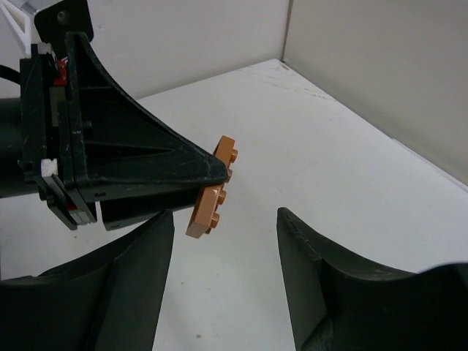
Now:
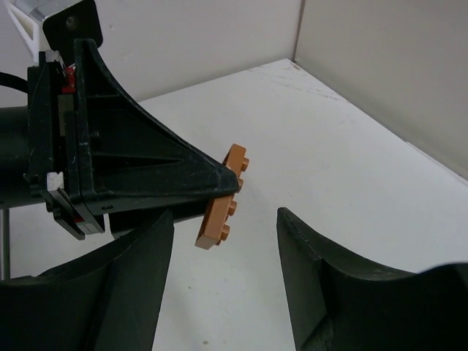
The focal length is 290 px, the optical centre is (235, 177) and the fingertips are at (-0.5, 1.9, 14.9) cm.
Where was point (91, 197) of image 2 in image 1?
[85, 183]
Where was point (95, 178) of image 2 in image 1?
[88, 165]
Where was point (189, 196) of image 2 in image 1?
[179, 184]
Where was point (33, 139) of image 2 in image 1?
[26, 127]
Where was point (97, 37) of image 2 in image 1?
[88, 32]
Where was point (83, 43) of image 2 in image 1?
[75, 36]
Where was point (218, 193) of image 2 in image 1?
[207, 181]
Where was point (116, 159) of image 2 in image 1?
[111, 148]
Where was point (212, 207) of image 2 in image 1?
[202, 195]
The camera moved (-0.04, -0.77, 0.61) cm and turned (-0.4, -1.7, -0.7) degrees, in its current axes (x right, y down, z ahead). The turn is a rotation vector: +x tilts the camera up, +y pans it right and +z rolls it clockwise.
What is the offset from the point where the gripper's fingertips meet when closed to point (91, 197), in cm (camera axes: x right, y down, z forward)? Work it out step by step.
Same point in image 1: (85, 183)
Lens distortion: small
Corrected for the turn = (85, 183) rotated by (0.4, 1.7, 0.7) degrees = (96, 179)
Disparity in y = 179 - 197 = -18 px
Pixels from centre = 179 - 177 = 2 px
Depth = (focal length * move down - pixels from centre * move ahead) / disparity = (290 * (-0.77) - 2 * 0.61) / (-18) = (-223.3 - 1.22) / (-18) = -224.52 / (-18) = 12.5 cm
Right of the camera = (x - centre x) * depth / focal length = (91 - 235) * 12.5 / 290 = -6.2 cm
Down from the camera = (y - centre y) * depth / focal length = (197 - 177) * 12.5 / 290 = 0.9 cm
Offset = (right, down, depth) - fingertips = (-6.2, 0.9, 12.5) - (-0.5, 1.9, 14.9) = (-5.7, -1.0, -2.4) cm
Between the fingers? no
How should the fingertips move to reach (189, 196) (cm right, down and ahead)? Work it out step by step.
Same point in image 1: (179, 184)
Lens distortion: small
Corrected for the turn = (179, 184) rotated by (0.4, 1.7, 0.7) degrees = (188, 181)
Disparity in y = 181 - 196 = -15 px
Pixels from centre = 181 - 177 = 4 px
Depth = (focal length * move down - pixels from centre * move ahead) / disparity = (290 * (-0.77) - 4 * 0.61) / (-15) = (-223.3 - 2.44) / (-15) = -225.74 / (-15) = 15.0 cm
Right of the camera = (x - centre x) * depth / focal length = (189 - 235) * 15.0 / 290 = -2.4 cm
Down from the camera = (y - centre y) * depth / focal length = (196 - 177) * 15.0 / 290 = 1.0 cm
Offset = (right, down, depth) - fingertips = (-2.4, 1.0, 15.0) - (-0.5, 1.9, 14.9) = (-1.9, -0.9, 0.1) cm
Between the fingers? maybe
